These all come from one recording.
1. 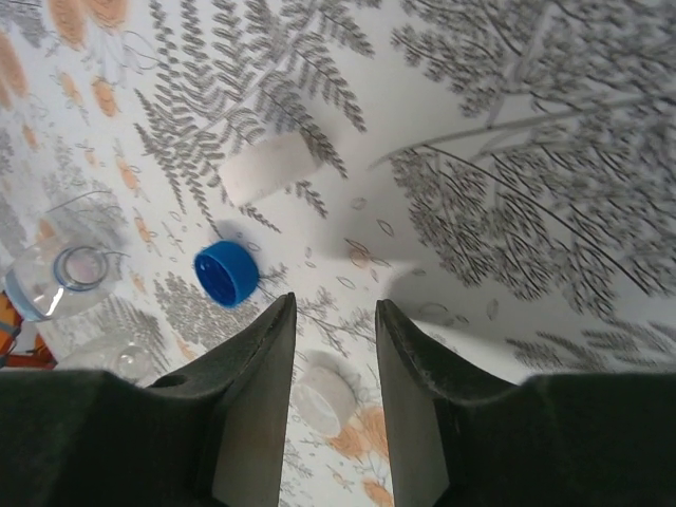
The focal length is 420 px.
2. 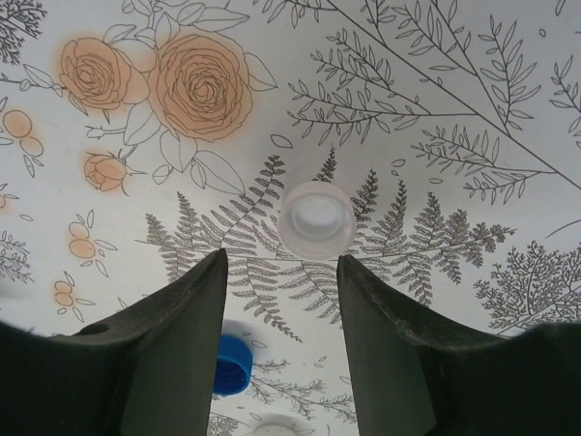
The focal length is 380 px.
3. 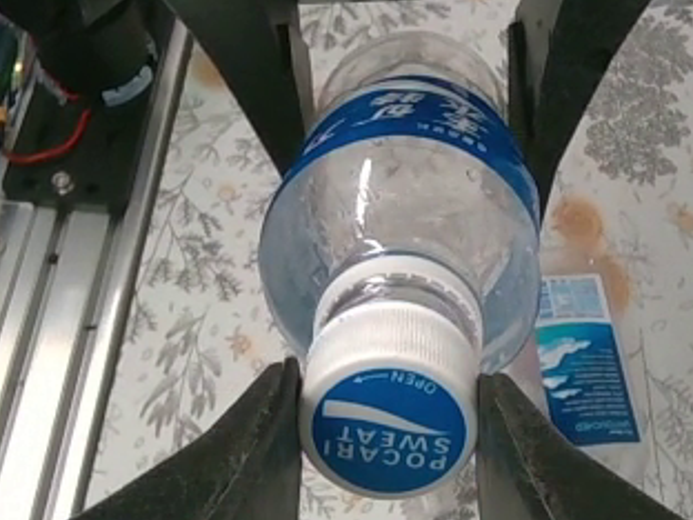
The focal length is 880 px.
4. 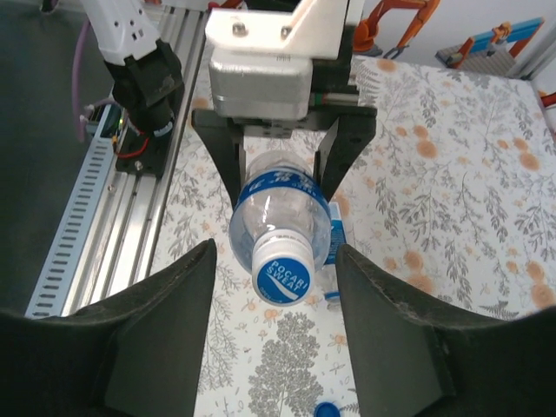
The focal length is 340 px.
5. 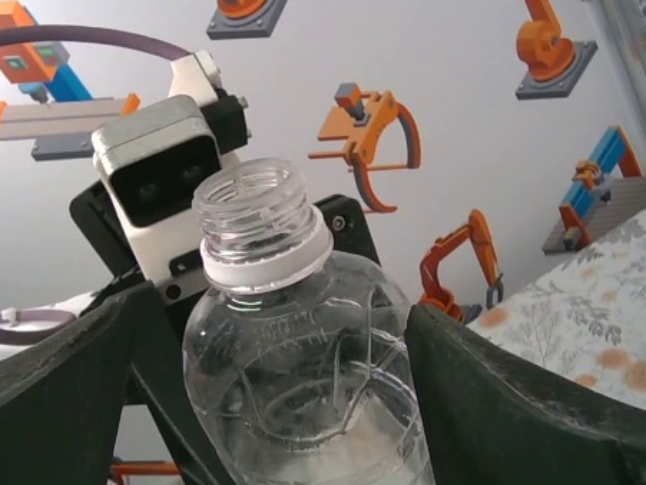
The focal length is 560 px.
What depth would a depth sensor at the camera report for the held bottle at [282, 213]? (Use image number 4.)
about 182 mm

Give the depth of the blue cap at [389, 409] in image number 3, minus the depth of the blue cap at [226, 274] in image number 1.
-67 mm

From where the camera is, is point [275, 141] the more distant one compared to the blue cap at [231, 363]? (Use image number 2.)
no

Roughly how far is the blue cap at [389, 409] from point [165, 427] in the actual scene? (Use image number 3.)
about 335 mm

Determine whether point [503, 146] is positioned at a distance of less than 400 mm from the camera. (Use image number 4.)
no

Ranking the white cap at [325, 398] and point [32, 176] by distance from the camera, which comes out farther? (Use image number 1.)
point [32, 176]

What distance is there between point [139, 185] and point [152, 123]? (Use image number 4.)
about 95 mm

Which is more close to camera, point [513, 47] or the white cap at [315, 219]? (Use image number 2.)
point [513, 47]

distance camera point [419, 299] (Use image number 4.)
about 87 mm

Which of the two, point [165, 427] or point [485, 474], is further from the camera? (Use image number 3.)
point [165, 427]

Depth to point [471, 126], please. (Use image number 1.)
about 105 mm

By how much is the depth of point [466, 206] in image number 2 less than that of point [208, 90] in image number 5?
58 mm

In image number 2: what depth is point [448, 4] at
about 123 mm

